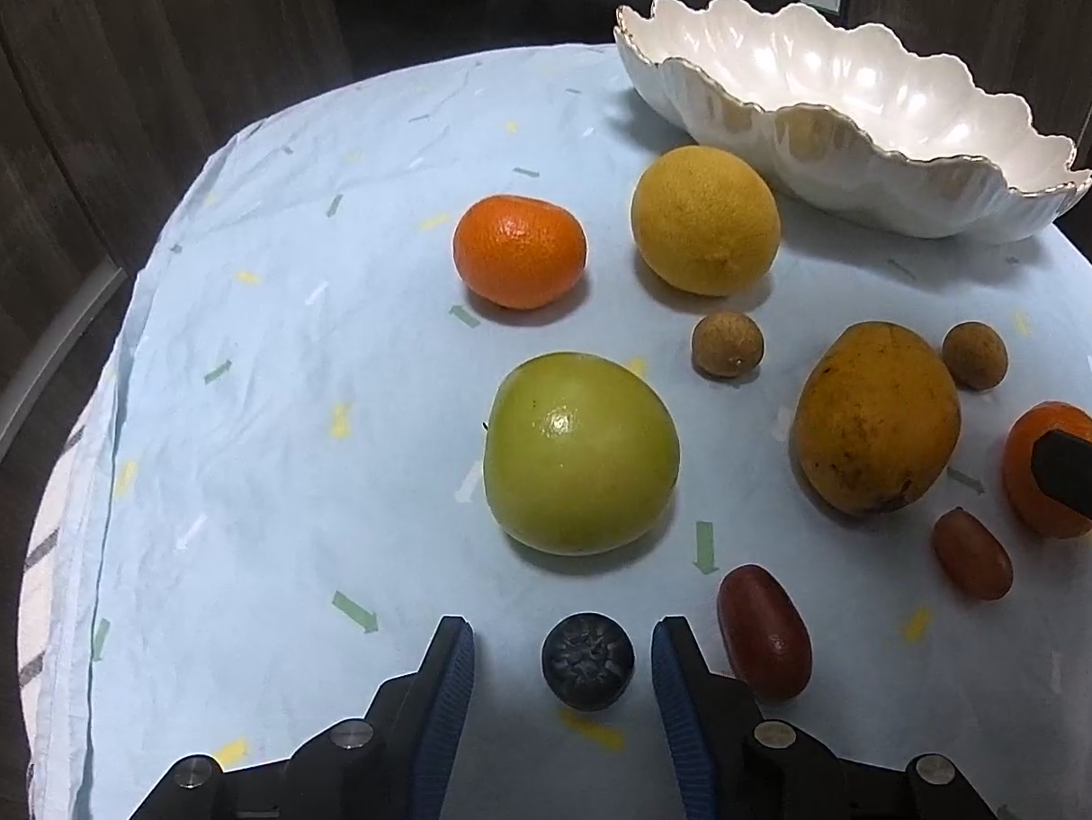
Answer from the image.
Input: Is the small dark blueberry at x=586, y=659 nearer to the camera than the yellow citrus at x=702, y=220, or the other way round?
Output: small dark blueberry
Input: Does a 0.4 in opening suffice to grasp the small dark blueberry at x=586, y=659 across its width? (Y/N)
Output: N
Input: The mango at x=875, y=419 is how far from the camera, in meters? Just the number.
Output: 0.123
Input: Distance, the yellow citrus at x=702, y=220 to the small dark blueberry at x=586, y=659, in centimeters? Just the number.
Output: 13.5
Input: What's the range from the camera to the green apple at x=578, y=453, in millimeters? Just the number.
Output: 112
